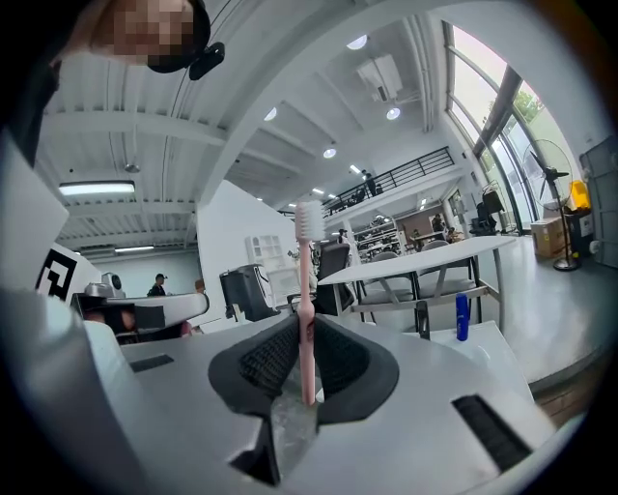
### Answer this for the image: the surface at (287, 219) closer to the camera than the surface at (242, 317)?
No.

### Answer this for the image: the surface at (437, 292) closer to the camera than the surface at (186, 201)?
Yes.

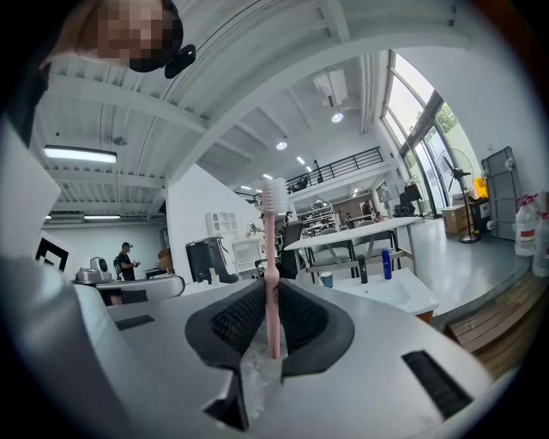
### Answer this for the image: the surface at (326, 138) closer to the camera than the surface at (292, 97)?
No.

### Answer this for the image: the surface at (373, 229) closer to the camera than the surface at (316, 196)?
Yes.

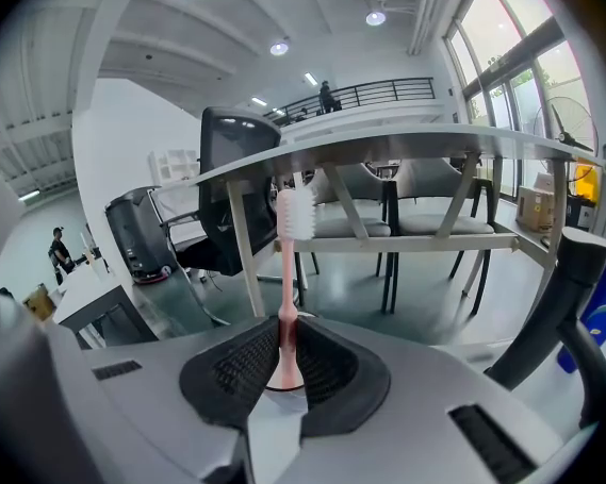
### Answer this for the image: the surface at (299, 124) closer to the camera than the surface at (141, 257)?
No.

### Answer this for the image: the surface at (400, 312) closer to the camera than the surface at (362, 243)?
No.

